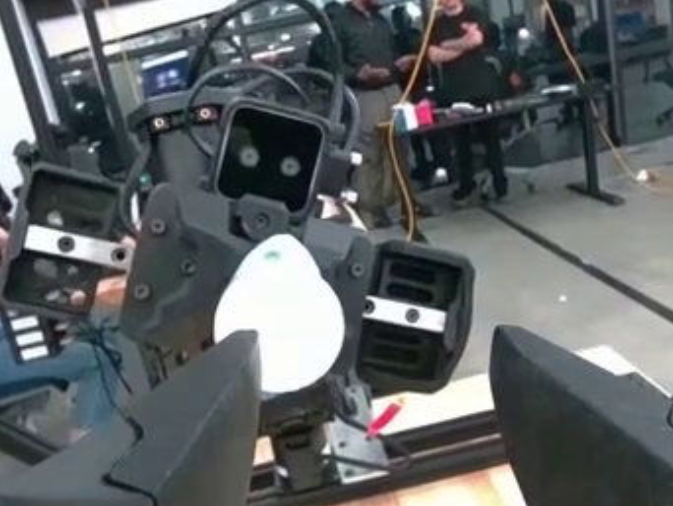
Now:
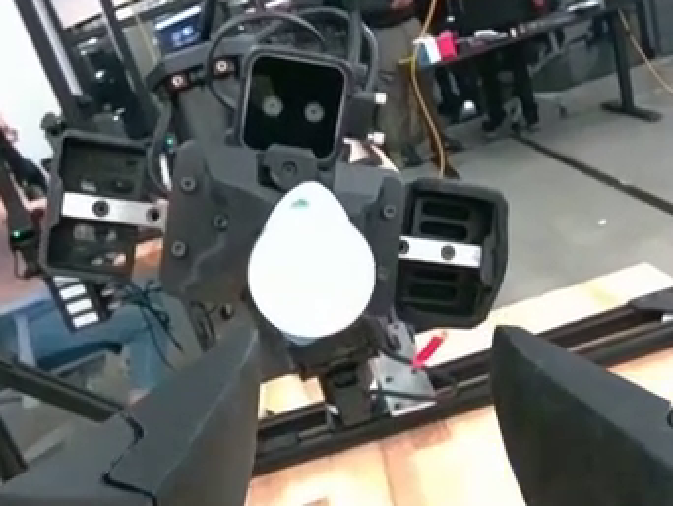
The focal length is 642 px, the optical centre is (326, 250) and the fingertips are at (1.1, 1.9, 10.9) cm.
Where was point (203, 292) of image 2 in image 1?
[162, 336]
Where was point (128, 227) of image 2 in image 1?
[92, 266]
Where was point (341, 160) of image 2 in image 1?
[313, 215]
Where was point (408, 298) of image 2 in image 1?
[370, 359]
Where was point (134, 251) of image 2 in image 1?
[95, 288]
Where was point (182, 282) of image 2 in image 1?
[141, 325]
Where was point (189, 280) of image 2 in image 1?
[150, 324]
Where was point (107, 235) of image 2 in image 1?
[68, 269]
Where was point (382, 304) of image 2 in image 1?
[345, 363]
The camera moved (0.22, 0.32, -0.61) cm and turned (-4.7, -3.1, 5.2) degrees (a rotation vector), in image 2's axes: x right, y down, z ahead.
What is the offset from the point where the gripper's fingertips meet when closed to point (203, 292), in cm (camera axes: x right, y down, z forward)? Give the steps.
In image 1: (162, 336)
Lens distortion: small
Corrected for the turn = (162, 336) rotated by (4.7, 3.1, -5.2) degrees = (206, 295)
Shift in x = 206 - 203 = 3 px, too small to triangulate
Estimated depth ≈ 24.3 cm
Right of the camera = (x - centre x) * depth / focal length = (203 - 326) * 24.3 / 642 = -4.7 cm
Down from the camera = (y - centre y) * depth / focal length = (292 - 250) * 24.3 / 642 = 1.6 cm
From the fingertips = (right, down, depth) - fingertips = (-4.7, 1.6, 24.3) - (1.1, 1.9, 10.9) = (-5.8, -0.3, 13.4) cm
Is that point where the fingertips would close? no
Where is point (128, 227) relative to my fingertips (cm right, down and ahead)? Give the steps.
In image 1: (92, 266)
Lens distortion: small
Corrected for the turn = (92, 266) rotated by (4.7, 3.1, -5.2) degrees = (131, 233)
Shift in y = 233 - 227 = 6 px, too small to triangulate
Estimated depth ≈ 26.2 cm
Right of the camera = (x - centre x) * depth / focal length = (128 - 326) * 26.2 / 642 = -8.1 cm
Down from the camera = (y - centre y) * depth / focal length = (227 - 250) * 26.2 / 642 = -0.9 cm
From the fingertips = (right, down, depth) - fingertips = (-8.1, -0.9, 26.2) - (1.1, 1.9, 10.9) = (-9.2, -2.8, 15.3) cm
Is that point where the fingertips would close? no
